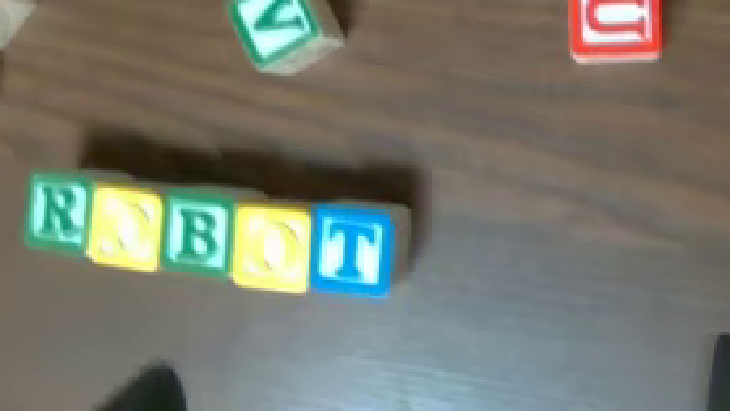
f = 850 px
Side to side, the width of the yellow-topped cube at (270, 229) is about 1.1 in.
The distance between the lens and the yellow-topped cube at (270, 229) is 12.3 in.
